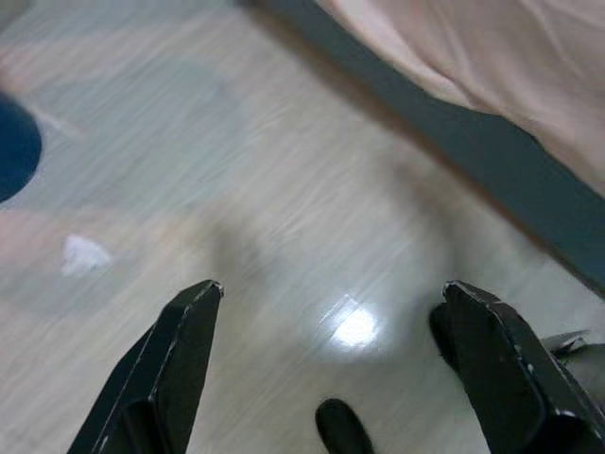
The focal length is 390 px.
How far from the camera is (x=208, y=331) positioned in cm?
9.9

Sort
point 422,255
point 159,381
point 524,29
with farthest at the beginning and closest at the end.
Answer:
point 422,255, point 524,29, point 159,381

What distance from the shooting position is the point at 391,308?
63.7 cm

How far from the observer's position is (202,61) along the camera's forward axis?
0.82 metres

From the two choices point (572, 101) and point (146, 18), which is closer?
point (572, 101)

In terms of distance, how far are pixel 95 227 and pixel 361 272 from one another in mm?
499

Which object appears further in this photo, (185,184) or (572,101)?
(185,184)

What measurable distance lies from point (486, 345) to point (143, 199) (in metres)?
0.73

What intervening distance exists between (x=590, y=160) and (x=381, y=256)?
0.33 m

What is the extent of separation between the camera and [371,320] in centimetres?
64.4

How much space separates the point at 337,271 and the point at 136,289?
0.36 m

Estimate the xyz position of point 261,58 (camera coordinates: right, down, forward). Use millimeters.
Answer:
(-94, -356, 806)

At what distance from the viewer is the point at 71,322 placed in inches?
26.68

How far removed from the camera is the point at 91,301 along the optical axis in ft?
2.24

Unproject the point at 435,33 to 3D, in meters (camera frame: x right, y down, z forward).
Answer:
(0.144, -0.216, 0.426)

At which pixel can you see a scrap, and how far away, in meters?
(83, 253), 0.707 meters

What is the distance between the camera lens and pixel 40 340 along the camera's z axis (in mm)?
672

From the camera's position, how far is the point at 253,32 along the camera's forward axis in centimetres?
82.4
